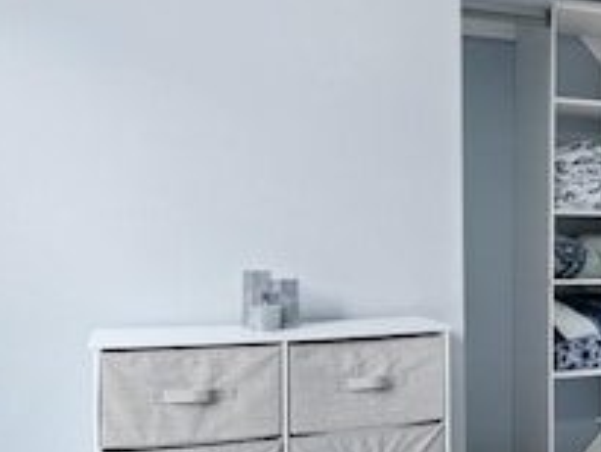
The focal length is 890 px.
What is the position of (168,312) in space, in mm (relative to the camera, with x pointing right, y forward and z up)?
(-322, 2532, -229)

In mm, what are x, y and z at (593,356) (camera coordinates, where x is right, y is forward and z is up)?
(1104, 3248, -501)

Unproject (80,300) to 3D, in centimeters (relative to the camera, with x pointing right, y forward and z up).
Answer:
(-53, 250, -19)

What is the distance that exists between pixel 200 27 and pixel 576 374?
1772 millimetres

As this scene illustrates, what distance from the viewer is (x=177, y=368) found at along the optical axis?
2224 millimetres

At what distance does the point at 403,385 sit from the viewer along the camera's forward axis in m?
2.33

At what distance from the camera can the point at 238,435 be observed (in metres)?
2.25

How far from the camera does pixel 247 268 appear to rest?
257cm

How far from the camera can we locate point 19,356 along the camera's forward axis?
248 cm

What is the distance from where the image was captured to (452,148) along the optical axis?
2.68m

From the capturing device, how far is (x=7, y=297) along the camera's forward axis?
248 centimetres

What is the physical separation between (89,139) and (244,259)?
19.3 inches

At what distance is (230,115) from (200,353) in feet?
2.26

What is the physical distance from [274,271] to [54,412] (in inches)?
25.1

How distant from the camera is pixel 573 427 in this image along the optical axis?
3.65 metres

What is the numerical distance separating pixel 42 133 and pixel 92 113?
0.13 m

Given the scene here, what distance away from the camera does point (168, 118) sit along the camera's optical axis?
2.54 m

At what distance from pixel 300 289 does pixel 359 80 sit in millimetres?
620
